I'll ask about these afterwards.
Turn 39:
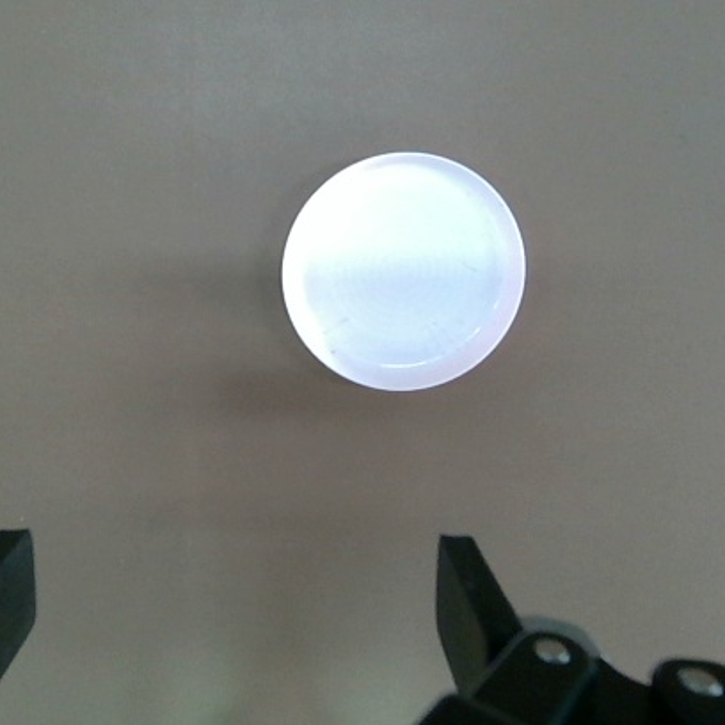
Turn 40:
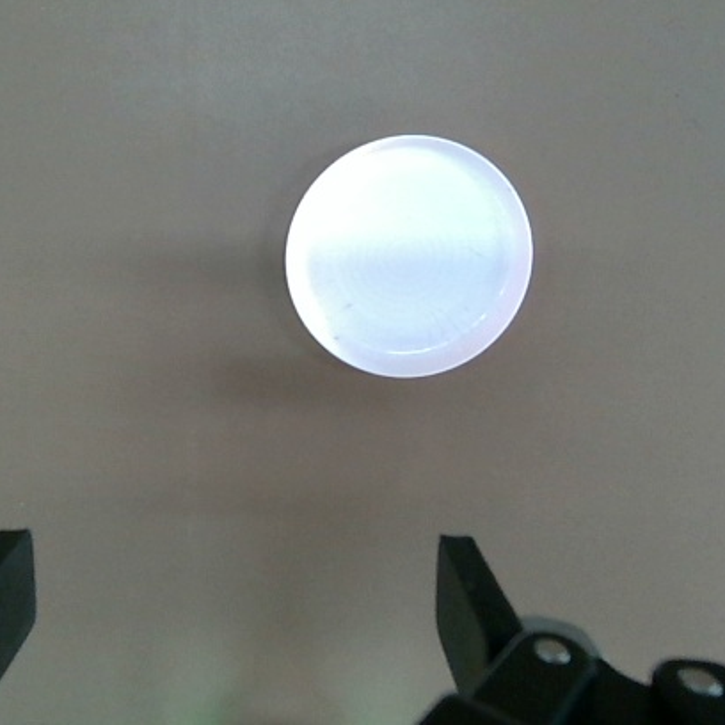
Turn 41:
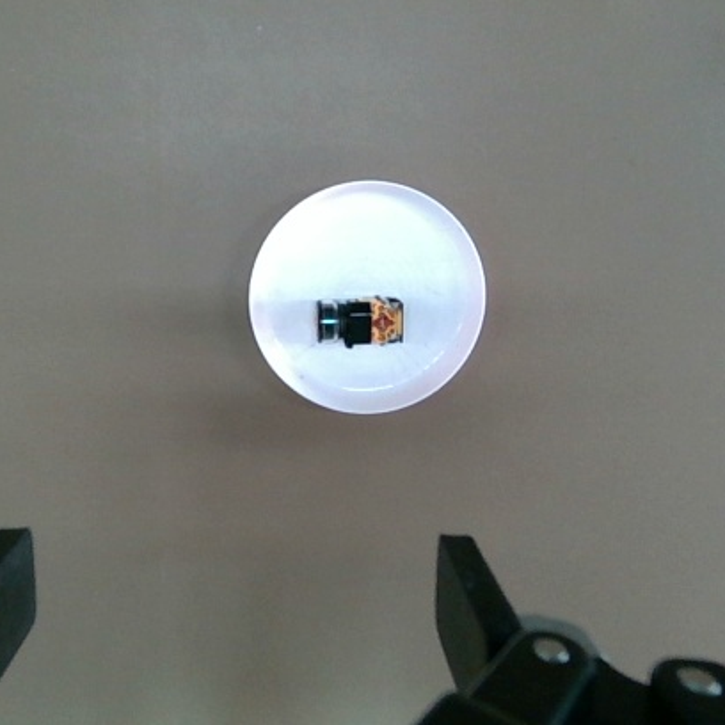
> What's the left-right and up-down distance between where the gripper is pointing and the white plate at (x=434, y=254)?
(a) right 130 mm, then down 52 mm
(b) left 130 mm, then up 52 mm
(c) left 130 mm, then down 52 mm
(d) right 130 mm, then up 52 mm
d
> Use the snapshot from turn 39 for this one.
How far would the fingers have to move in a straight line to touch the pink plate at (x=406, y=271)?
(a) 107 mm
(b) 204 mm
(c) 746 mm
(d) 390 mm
d
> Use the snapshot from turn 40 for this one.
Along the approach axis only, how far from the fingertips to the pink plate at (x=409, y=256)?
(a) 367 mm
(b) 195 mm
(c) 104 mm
a
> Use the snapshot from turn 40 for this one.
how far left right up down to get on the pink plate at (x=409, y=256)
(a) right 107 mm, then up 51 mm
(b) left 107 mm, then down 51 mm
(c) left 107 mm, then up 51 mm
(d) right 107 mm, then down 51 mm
a
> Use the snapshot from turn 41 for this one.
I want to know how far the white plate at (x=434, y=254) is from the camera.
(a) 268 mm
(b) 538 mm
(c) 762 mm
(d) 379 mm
b
